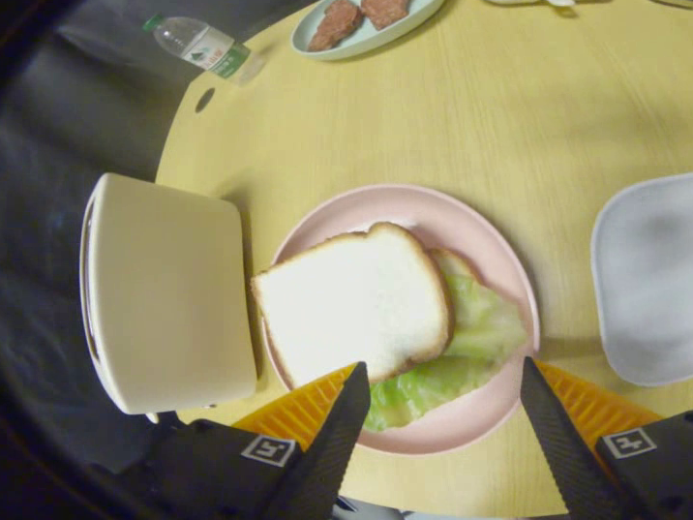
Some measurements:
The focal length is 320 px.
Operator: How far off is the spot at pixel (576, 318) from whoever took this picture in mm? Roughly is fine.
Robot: 151 millimeters
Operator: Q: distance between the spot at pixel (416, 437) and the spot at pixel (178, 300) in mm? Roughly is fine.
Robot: 231 millimeters
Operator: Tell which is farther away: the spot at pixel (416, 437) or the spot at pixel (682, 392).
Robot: the spot at pixel (416, 437)
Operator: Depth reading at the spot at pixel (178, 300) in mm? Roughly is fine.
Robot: 255 millimeters
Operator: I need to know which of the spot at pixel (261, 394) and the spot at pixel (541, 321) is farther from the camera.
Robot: the spot at pixel (261, 394)
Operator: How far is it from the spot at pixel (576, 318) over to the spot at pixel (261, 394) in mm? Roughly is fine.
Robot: 325 millimeters
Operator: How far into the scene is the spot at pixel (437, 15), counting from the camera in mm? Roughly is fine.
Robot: 234 millimeters
